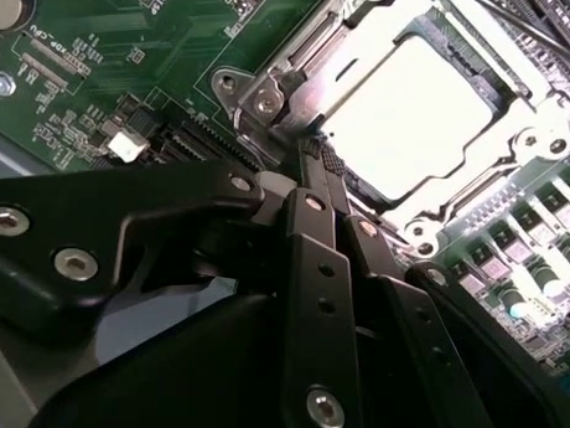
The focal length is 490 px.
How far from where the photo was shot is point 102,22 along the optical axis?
0.454ft

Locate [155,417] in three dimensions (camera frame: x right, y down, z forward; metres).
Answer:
(-0.016, 0.026, 0.063)

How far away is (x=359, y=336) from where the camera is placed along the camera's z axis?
96 millimetres

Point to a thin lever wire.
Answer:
(524, 25)

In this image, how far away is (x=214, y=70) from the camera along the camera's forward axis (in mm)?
146

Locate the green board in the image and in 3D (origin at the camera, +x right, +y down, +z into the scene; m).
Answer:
(129, 25), at (-0.045, -0.055, 0.139)

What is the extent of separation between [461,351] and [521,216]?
0.295 feet

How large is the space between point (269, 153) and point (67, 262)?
0.096 metres

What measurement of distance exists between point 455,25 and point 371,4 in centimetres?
2.5

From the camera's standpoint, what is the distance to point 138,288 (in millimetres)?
98

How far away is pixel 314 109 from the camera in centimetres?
14.6

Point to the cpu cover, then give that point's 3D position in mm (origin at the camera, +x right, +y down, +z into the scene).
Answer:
[314, 39], at (8, -49, 136)

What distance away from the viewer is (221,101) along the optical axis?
0.151 metres

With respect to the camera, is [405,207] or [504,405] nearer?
[504,405]

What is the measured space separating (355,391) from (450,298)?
51 mm

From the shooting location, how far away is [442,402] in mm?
75

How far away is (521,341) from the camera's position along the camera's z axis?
0.212 m

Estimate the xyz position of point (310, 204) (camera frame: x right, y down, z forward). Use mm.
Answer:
(6, -3, 123)

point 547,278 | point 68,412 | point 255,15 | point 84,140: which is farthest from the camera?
point 547,278

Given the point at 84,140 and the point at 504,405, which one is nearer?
the point at 504,405
